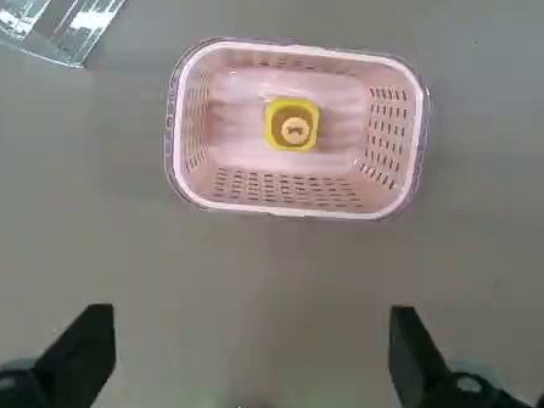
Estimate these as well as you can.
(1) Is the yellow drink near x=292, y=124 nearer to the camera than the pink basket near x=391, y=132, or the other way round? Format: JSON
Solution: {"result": "yellow drink"}
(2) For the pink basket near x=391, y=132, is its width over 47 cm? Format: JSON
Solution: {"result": false}
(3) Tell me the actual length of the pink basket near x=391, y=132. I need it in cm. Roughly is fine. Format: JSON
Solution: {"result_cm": 30}
